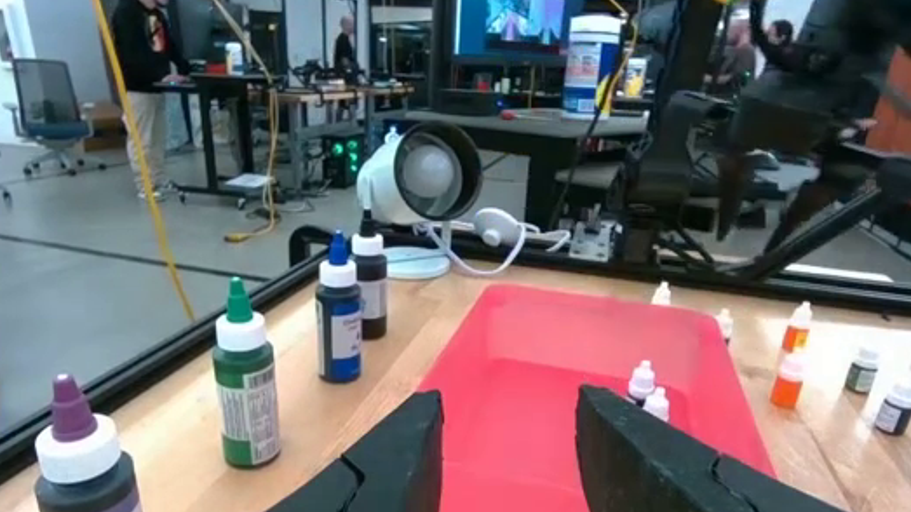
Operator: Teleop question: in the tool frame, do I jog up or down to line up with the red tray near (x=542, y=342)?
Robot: down
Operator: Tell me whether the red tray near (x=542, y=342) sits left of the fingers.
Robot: no
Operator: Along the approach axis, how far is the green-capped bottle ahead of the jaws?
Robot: about 19.4cm
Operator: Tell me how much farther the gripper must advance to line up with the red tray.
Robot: about 33.6cm
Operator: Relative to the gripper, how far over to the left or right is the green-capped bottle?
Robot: 12.9cm left
